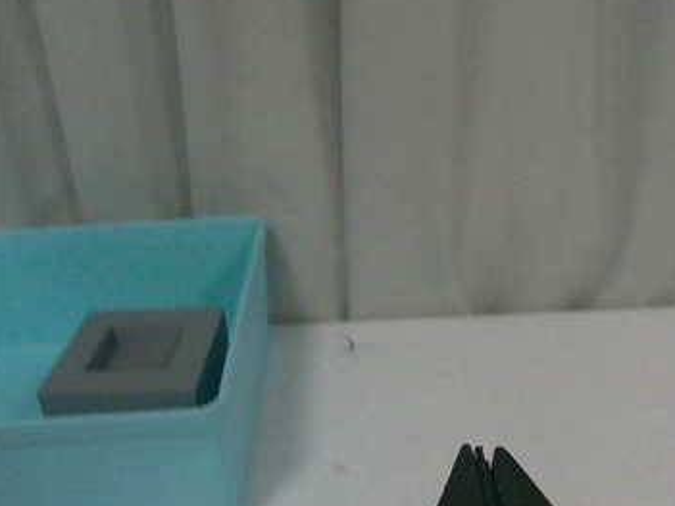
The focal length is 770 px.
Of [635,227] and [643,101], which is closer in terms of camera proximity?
[643,101]

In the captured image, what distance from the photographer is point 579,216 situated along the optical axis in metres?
0.593

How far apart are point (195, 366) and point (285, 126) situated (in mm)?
197

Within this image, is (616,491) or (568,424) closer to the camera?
(616,491)

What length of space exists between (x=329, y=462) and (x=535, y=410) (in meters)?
0.148

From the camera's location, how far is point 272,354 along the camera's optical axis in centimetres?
59.8

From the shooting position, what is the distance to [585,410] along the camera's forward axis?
516 millimetres

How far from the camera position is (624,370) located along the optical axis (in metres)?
0.553

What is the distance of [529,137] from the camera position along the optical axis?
560mm

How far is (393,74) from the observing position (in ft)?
1.718

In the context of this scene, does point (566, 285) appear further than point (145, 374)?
Yes

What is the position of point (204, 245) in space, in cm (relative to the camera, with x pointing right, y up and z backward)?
(-9.9, 0.5, -58.8)

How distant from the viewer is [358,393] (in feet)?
1.799

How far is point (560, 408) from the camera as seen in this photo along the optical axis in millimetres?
519

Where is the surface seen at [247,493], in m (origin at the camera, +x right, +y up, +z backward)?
(-0.055, -0.148, -0.469)

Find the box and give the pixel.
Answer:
(16,464)

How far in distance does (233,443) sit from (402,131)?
0.250 metres

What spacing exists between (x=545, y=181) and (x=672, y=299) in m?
0.161
